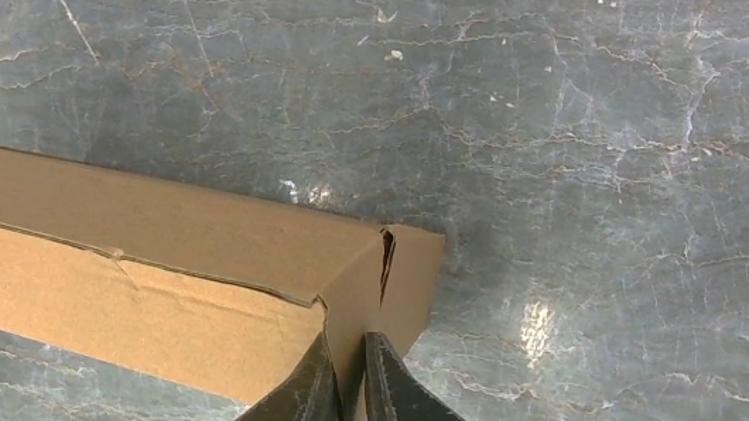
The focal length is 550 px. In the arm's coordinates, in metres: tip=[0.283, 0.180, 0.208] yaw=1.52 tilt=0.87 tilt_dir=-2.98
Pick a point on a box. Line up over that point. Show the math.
Box: pixel (181, 257)
Where the gripper would land: (352, 344)
Error right in the picture ≈ -0.047 m
Error up in the picture ≈ 0.024 m
Picture right, in the arm's axes = (cos(yaw), sin(yaw)) = (cos(1.52), sin(1.52)) = (0.051, 0.999)
Picture up, in the arm's axes = (-sin(yaw), cos(yaw)) = (-0.999, 0.051)
Move = error right × picture right + error up × picture up = -0.047 × (0.051, 0.999) + 0.024 × (-0.999, 0.051) = (-0.026, -0.046) m
Goal = tip + move = (0.283, 0.180) + (-0.026, -0.046) = (0.257, 0.134) m
Length of the move = √((-0.026)² + (-0.046)²) = 0.053 m
Lined up to begin with (within 0.02 m)? 0.053 ≥ 0.02, so no
